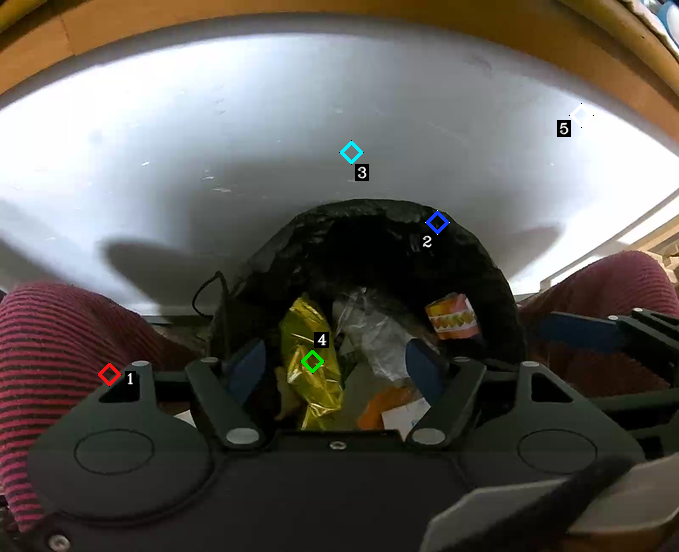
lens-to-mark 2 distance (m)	0.309
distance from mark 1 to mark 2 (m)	0.310
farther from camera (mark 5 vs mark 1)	mark 5
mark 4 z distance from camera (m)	0.286
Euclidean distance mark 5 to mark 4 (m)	0.335
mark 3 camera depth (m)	0.238
